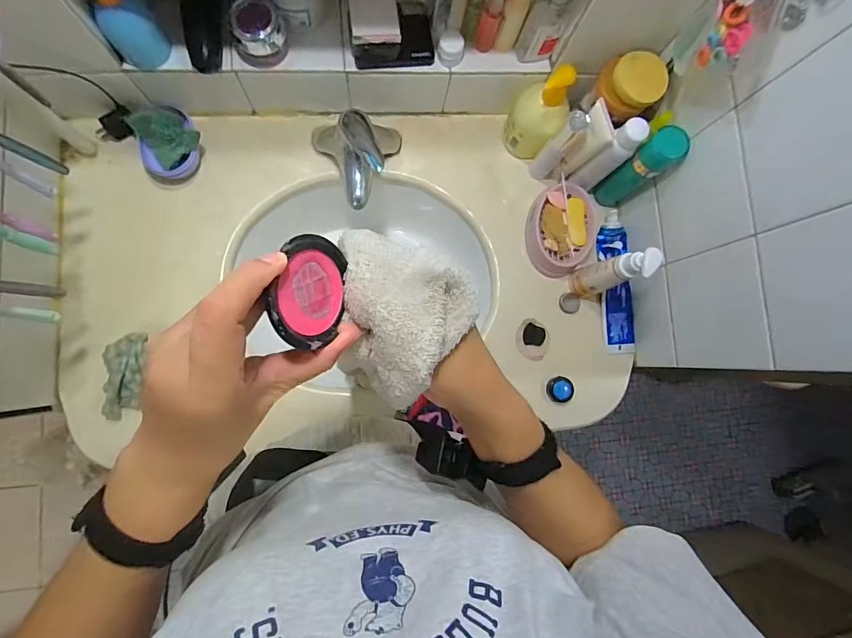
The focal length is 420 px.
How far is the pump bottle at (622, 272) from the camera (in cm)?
60.9
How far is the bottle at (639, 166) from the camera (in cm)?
63.5
